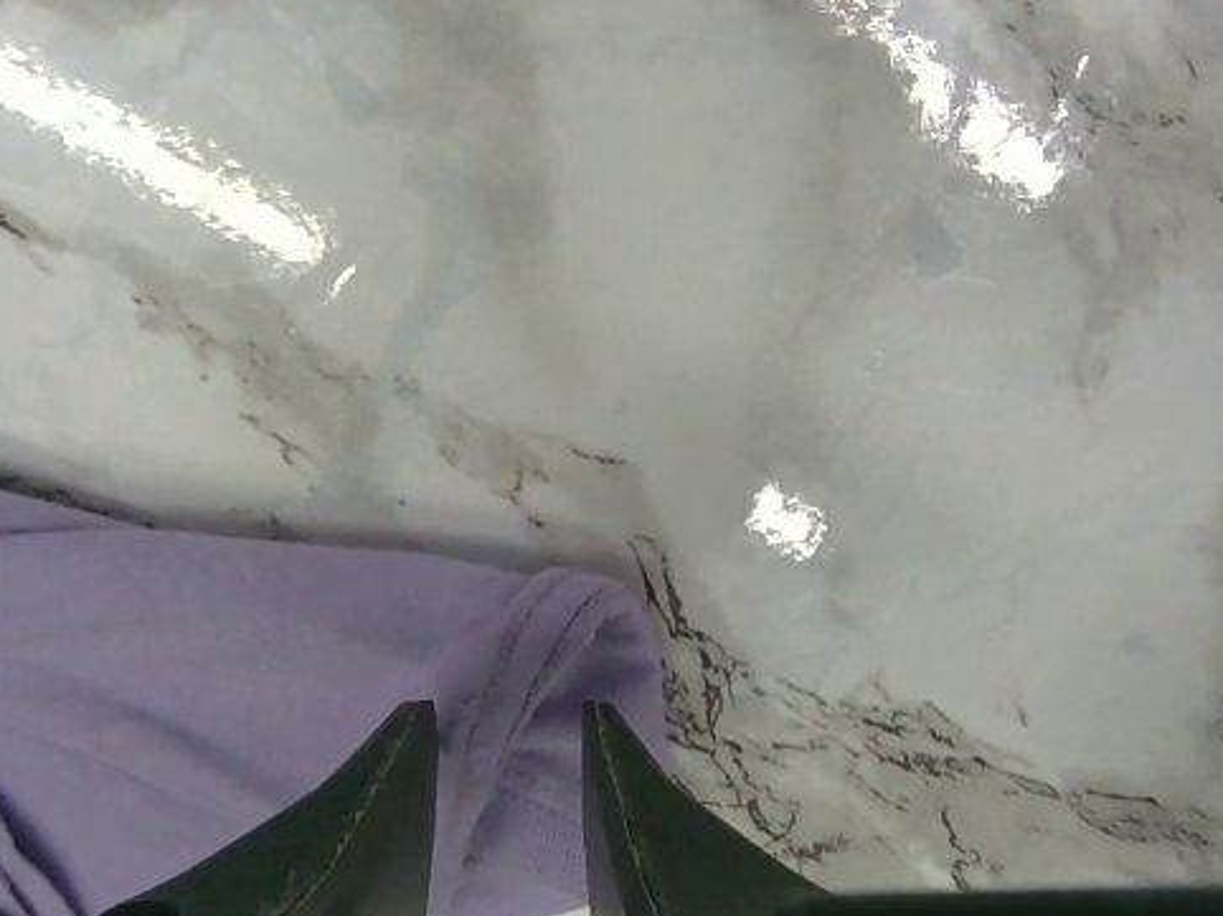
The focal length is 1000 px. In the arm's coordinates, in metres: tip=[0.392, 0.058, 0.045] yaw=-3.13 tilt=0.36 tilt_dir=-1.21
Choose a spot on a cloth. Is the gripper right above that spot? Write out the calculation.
Cloth: at (24, 704)
Where the gripper would land: (527, 642)
Gap right in the image ≈ -0.099 m
Gap up in the image ≈ -0.022 m
Image right, in the arm's axes = (cos(yaw), sin(yaw)) = (cos(-3.13), sin(-3.13)) = (-1.000, -0.012)
Image up, in the arm's axes = (-sin(yaw), cos(yaw)) = (0.012, -1.000)
Move = gap right × image right + gap up × image up = -0.099 × (-1.000, -0.012) + (-0.022) × (0.012, -1.000) = (0.099, 0.023) m
New position = tip + move = (0.392, 0.058) + (0.099, 0.023) = (0.491, 0.081) m
Length of the move = √(0.099² + 0.023²) = 0.102 m
Lined up (within 0.02 m)? 0.102 ≥ 0.02, so no
